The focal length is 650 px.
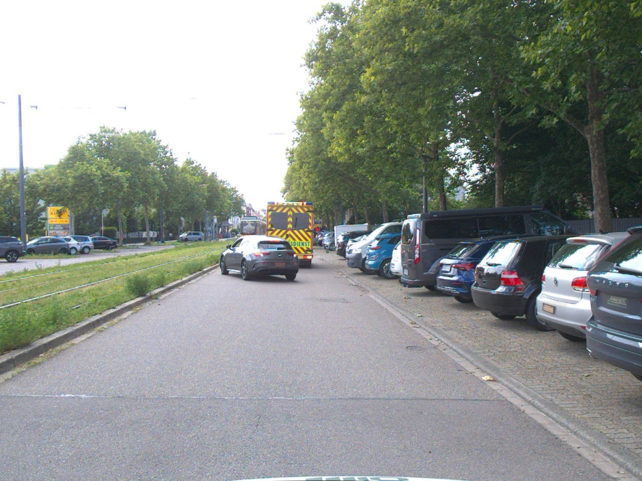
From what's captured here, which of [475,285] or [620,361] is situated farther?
[475,285]

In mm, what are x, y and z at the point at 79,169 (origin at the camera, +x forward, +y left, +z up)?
(55780, 20795, 5821)

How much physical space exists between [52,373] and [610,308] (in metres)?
5.74

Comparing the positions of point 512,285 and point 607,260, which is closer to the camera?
point 607,260

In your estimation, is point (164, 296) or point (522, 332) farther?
point (164, 296)

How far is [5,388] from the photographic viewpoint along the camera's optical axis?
21.2 feet

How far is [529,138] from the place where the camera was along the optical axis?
3579 centimetres

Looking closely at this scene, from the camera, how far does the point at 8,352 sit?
775 centimetres

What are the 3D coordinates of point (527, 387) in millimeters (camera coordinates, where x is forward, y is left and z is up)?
(6612, -2110, -1429)

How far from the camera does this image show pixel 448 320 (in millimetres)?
11581

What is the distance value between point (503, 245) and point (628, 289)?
19.7 ft

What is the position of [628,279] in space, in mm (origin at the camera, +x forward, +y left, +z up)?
(5508, -2621, -317)

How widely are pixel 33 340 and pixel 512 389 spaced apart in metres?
5.81

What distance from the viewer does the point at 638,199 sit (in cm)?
2666

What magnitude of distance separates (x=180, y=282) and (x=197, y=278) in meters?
3.39

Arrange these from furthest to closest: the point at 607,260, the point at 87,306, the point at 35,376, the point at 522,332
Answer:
the point at 87,306, the point at 522,332, the point at 35,376, the point at 607,260

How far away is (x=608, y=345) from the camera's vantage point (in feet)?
18.9

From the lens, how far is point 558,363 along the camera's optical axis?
7.71m

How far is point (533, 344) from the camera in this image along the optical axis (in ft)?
29.5

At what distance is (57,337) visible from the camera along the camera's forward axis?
883 centimetres

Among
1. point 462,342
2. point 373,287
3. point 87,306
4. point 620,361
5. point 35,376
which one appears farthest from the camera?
point 373,287

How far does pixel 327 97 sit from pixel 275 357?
578 inches

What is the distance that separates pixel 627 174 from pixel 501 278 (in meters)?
21.4
